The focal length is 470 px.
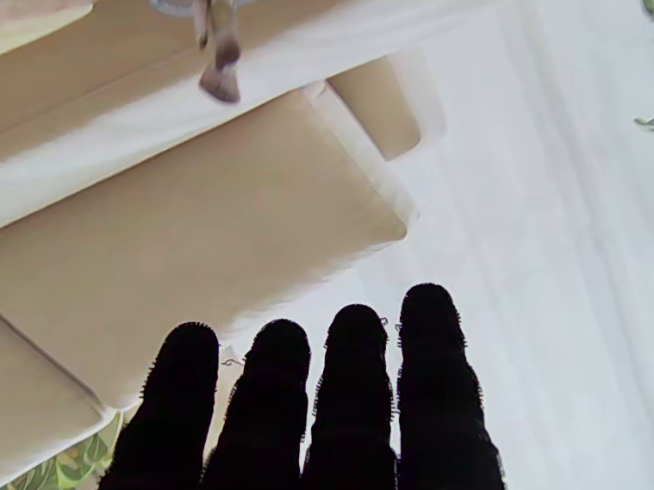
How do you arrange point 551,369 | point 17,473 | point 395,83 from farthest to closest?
point 551,369 → point 395,83 → point 17,473

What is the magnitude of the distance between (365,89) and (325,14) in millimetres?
98

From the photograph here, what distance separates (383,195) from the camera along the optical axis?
602 millimetres

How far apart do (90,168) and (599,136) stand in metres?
0.743

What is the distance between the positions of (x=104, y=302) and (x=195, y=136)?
0.658ft

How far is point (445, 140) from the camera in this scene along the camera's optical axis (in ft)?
2.091

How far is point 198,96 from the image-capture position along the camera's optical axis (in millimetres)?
514

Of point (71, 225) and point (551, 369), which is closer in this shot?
point (71, 225)

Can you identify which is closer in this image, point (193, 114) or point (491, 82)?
point (193, 114)

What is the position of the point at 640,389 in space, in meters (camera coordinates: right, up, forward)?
(0.562, -0.259, 0.808)

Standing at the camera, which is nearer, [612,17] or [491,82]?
[491,82]

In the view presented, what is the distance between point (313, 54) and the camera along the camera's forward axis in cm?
56.1

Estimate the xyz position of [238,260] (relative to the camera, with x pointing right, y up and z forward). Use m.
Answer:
(-0.100, -0.018, 0.542)

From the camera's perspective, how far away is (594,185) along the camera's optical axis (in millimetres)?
754

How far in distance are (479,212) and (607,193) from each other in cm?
27.5

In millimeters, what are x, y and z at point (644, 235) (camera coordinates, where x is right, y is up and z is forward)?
(561, 17, 803)

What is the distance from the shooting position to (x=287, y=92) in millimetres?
559

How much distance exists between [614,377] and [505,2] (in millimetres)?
637

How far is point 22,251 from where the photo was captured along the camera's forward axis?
473 millimetres

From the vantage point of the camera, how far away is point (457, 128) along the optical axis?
646mm

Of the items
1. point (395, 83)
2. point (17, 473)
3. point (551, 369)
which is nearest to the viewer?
point (17, 473)

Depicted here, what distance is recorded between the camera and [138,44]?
497 mm

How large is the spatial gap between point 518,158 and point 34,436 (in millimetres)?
690
